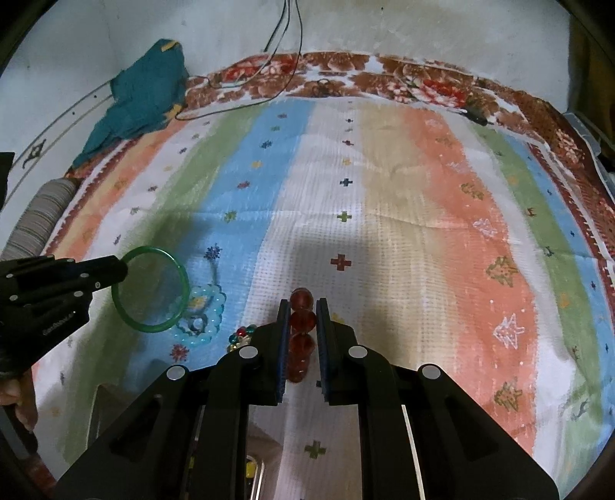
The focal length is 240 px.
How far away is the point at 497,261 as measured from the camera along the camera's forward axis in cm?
20.9

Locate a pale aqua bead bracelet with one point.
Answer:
(215, 308)

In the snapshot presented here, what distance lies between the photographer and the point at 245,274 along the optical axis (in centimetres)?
23.4

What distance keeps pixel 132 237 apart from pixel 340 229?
29.6 cm

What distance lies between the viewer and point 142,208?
31.7 centimetres

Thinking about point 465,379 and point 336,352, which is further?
point 465,379

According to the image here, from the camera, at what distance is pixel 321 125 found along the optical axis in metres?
0.406

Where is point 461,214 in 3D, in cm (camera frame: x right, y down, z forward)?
(19.7, -4.7, 25.2)

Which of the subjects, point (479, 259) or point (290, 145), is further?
point (290, 145)

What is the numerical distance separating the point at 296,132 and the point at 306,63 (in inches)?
18.97

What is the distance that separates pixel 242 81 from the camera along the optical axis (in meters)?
0.627

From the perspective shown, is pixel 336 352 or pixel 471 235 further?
pixel 471 235

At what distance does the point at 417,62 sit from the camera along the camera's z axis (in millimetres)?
543

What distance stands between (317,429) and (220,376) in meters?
0.131

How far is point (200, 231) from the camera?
278 mm

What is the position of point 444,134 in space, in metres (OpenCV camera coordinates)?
(0.278, -0.237, 0.377)

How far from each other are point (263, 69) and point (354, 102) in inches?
17.06

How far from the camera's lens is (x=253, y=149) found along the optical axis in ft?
1.235
